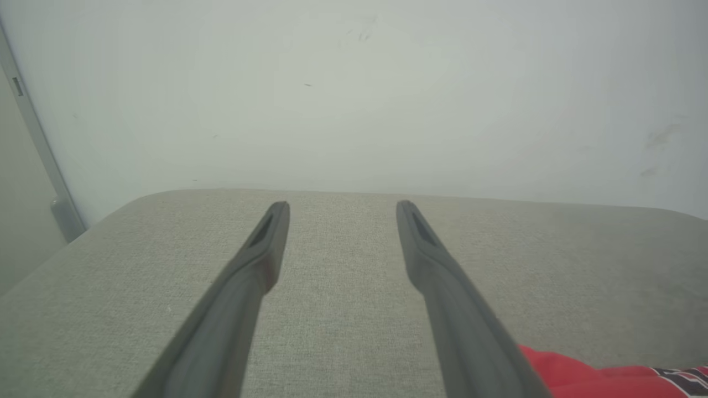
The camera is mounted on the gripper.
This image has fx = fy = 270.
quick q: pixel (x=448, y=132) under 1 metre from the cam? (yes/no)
Yes

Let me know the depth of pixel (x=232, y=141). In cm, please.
Approx. 60.9 centimetres

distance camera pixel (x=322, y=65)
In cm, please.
Approx. 53.6 centimetres

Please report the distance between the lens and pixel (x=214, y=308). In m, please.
Approx. 0.064 metres

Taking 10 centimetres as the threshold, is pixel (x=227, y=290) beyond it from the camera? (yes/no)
No

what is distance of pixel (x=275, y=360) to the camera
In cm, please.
Approx. 21.0 centimetres

